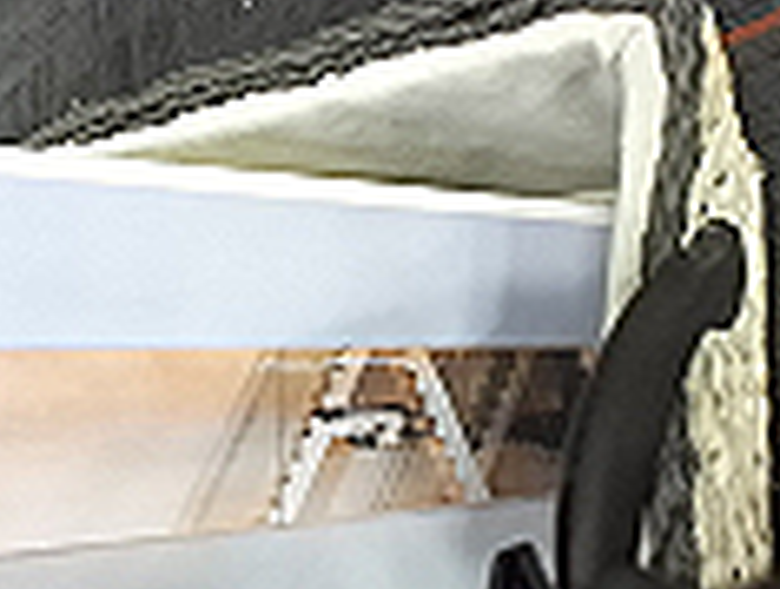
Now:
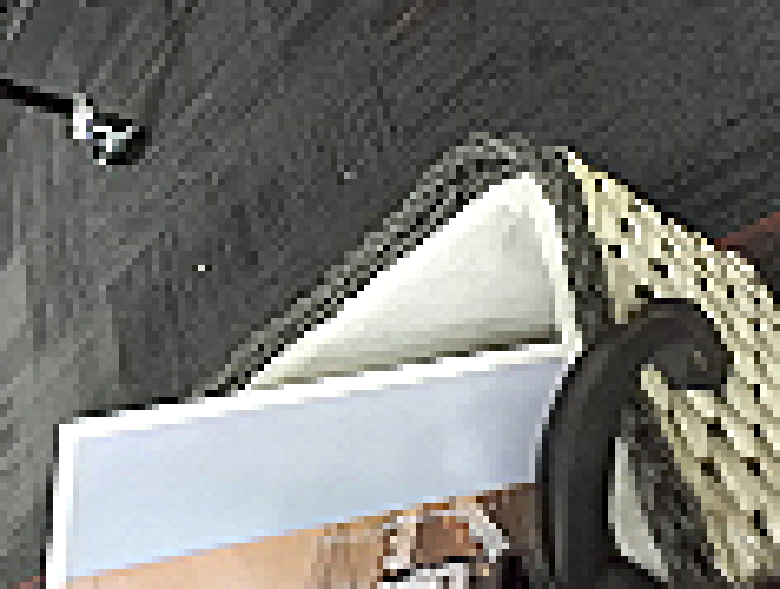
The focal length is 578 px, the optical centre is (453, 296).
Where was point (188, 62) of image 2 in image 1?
out of view
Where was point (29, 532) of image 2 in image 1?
out of view
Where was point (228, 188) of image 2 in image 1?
[113, 16]
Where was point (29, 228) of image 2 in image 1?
out of view
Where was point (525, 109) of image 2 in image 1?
out of view
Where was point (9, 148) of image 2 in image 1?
out of view
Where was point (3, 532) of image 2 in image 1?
out of view
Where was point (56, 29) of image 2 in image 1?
out of view
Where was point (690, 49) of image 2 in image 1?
out of view
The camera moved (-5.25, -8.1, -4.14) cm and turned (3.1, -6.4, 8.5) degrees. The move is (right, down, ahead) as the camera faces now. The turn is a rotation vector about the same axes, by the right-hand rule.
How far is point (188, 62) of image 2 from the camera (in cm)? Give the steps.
In image 1: out of view, so can't triangulate
Estimated depth ≈ 78.5 cm
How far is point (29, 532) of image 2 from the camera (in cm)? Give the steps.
In image 1: out of view, so can't triangulate
Estimated depth ≈ 108.2 cm
